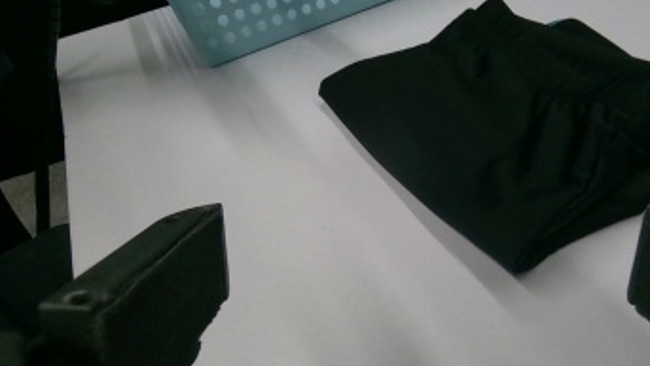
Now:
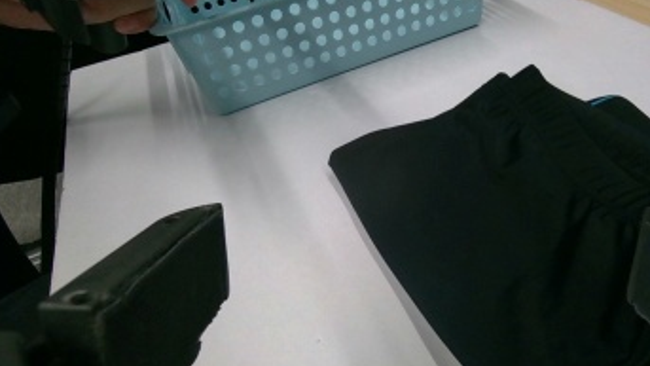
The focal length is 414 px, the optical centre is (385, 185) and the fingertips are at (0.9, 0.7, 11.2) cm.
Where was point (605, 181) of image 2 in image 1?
[562, 80]
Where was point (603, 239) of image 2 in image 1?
[562, 120]
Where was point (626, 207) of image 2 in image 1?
[579, 94]
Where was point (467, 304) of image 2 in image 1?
[451, 180]
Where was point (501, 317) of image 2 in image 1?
[480, 184]
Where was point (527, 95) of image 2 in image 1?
[492, 20]
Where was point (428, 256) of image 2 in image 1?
[415, 150]
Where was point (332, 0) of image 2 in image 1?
out of view
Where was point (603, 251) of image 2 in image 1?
[562, 127]
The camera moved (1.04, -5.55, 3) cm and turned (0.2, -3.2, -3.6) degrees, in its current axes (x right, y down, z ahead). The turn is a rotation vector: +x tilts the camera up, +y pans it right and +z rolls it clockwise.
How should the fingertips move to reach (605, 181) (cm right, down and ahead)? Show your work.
Match in image 1: (562, 80)
Lens distortion: small
With the camera's turn undone = (562, 80) rotated by (-0.2, 3.2, 3.6) degrees = (596, 91)
Disparity in y = 91 - 181 = -90 px
Pixels from centre = 91 - 185 = -94 px
Depth = (focal length * move down - pixels from centre * move ahead) / disparity = (414 * (-5.55) - (-94) * 3) / (-90) = (-2297.7 - (-282)) / (-90) = -2015.7 / (-90) = 22.4 cm
Right of the camera = (x - centre x) * depth / focal length = (605 - 385) * 22.4 / 414 = 11.9 cm
Down from the camera = (y - centre y) * depth / focal length = (181 - 185) * 22.4 / 414 = -0.2 cm
Offset = (right, down, depth) - fingertips = (11.9, -0.2, 22.4) - (0.9, 0.7, 11.2) = (11.0, -0.9, 11.2) cm
If I closed now, would that point be between the fingertips? no
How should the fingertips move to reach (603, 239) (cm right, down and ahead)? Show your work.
Match in image 1: (562, 120)
Lens distortion: small
With the camera's turn undone = (562, 120) rotated by (-0.2, 3.2, 3.6) degrees = (594, 132)
Disparity in y = 132 - 239 = -107 px
Pixels from centre = 132 - 185 = -53 px
Depth = (focal length * move down - pixels from centre * move ahead) / disparity = (414 * (-5.55) - (-53) * 3) / (-107) = (-2297.7 - (-159)) / (-107) = -2138.7 / (-107) = 20.0 cm
Right of the camera = (x - centre x) * depth / focal length = (603 - 385) * 20.0 / 414 = 10.5 cm
Down from the camera = (y - centre y) * depth / focal length = (239 - 185) * 20.0 / 414 = 2.6 cm
Offset = (right, down, depth) - fingertips = (10.5, 2.6, 20.0) - (0.9, 0.7, 11.2) = (9.6, 1.9, 8.8) cm
If I closed now, would that point be between the fingertips? no
